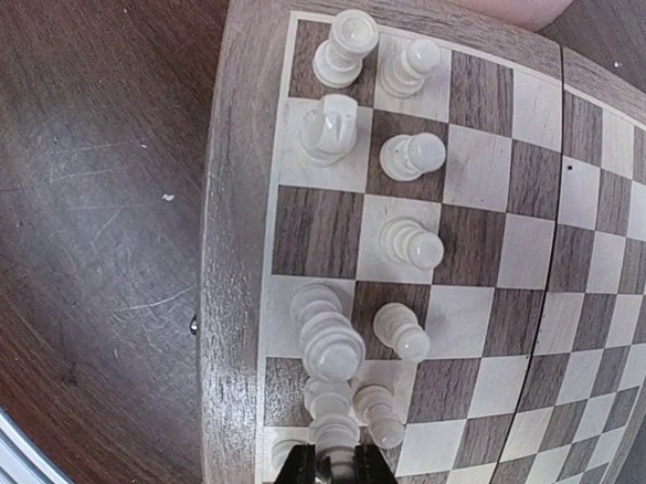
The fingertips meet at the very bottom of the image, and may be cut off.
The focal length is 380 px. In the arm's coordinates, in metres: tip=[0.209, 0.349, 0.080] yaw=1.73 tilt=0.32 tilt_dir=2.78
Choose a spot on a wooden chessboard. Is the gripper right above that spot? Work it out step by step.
Wooden chessboard: at (550, 203)
Where the gripper would land: (335, 462)
Offset right in the image ≈ 0.102 m
Offset up in the image ≈ 0.071 m
Image right, in the arm's axes = (cos(yaw), sin(yaw)) = (cos(1.73), sin(1.73)) = (-0.159, 0.987)
Image up, in the arm's axes = (-sin(yaw), cos(yaw)) = (-0.987, -0.159)
Move = offset right × image right + offset up × image up = 0.102 × (-0.159, 0.987) + 0.071 × (-0.987, -0.159) = (-0.086, 0.089) m
Goal = tip + move = (0.209, 0.349) + (-0.086, 0.089) = (0.123, 0.438) m
Distance to move = √((-0.086)² + 0.089²) = 0.124 m
Lined up (within 0.02 m)? 0.124 ≥ 0.02, so no
